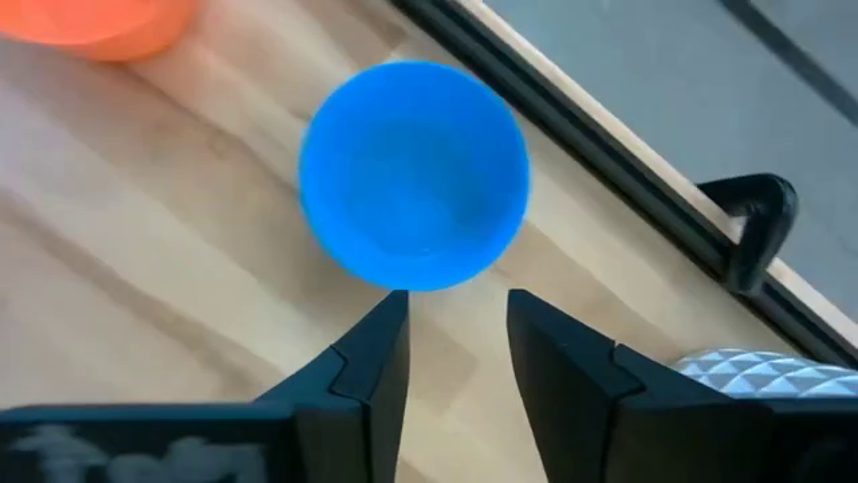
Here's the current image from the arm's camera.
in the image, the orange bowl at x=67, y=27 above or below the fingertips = above
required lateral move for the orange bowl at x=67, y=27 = left
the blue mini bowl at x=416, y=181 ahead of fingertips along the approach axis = 0.168 m
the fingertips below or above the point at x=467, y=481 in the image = above
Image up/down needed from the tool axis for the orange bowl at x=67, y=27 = up
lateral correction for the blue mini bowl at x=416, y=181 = left
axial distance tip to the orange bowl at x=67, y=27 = 0.177 m
